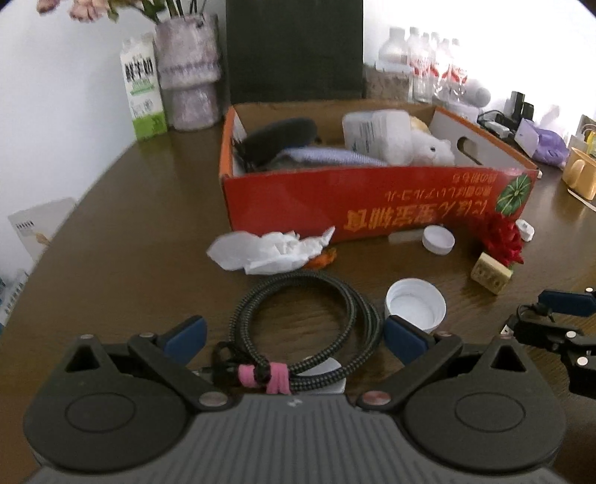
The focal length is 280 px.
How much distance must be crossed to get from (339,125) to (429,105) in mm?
161

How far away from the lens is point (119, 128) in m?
0.562

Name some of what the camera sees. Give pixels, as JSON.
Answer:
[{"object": "coiled braided cable", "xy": [305, 323]}]

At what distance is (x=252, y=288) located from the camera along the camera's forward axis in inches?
7.87

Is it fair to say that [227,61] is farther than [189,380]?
Yes

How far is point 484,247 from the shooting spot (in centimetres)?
22.3

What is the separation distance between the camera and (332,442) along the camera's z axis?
4.4 cm

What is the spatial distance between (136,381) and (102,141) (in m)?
0.775

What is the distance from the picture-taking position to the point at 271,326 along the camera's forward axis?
0.175 meters

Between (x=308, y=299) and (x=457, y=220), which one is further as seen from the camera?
(x=457, y=220)

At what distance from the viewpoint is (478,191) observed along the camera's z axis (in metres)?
0.214

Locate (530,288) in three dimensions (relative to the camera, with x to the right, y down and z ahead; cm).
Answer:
(21.5, 3.5, 18.4)

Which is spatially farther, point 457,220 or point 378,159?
point 378,159

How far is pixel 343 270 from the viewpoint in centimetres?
21.0

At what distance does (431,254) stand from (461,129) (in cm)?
24.9

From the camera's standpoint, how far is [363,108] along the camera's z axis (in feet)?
1.202

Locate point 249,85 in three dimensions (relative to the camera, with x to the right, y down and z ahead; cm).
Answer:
(-8.8, -31.1, 45.6)

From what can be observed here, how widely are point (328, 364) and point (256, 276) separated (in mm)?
92
